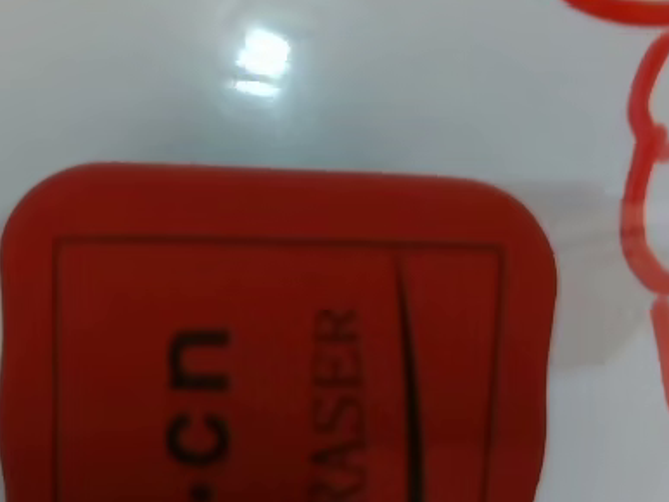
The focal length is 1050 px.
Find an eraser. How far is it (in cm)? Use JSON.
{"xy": [272, 463], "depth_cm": 11.0}
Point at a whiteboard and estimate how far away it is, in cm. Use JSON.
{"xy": [184, 80], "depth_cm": 14.6}
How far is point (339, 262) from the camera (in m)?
0.107
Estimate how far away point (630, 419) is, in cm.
16.1
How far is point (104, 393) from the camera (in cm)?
10.9
